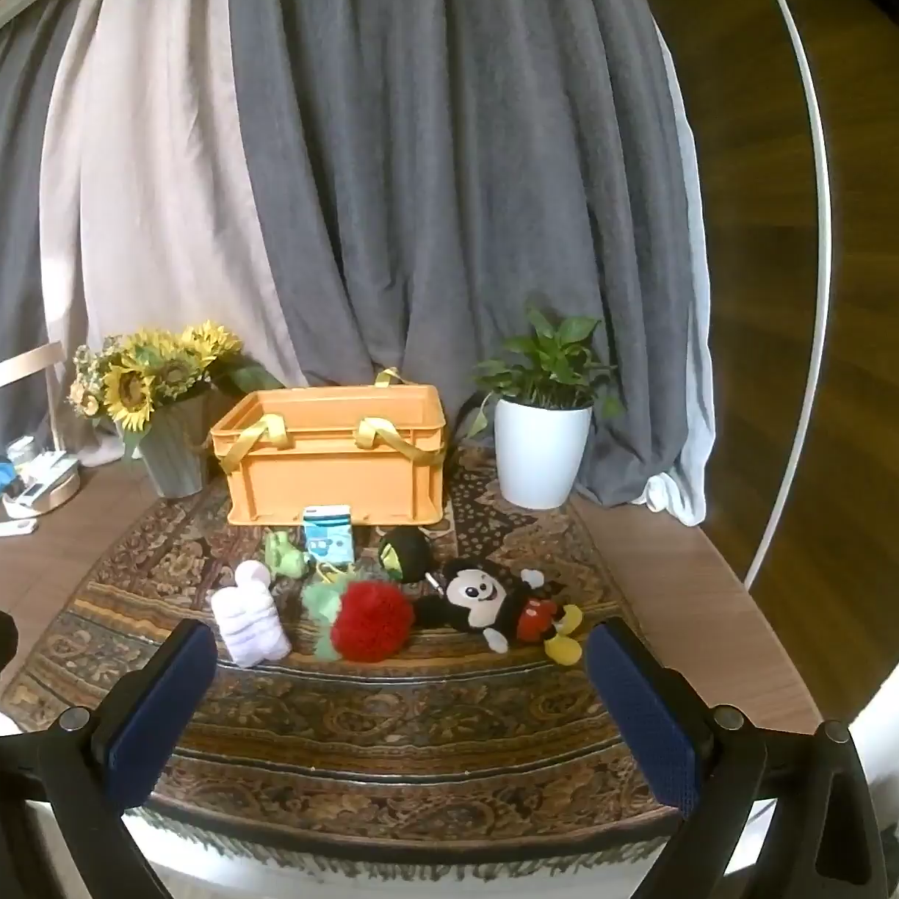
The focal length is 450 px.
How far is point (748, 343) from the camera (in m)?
0.433
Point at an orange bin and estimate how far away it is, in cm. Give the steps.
Location: (359, 446)
Edges: (218, 458), (442, 454)
Size in the image = √((442 - 218)² + (458 - 454)²) = 224 px
True size ≈ 28.3 cm
Depth = focal length · true size / size in the image = 450 · 28.3 / 224 = 56.9 cm
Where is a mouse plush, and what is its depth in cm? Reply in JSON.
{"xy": [474, 601], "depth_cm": 40.5}
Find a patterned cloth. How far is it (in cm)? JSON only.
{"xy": [441, 754], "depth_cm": 30.7}
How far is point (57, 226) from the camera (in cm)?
58.1
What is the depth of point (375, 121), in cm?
53.3
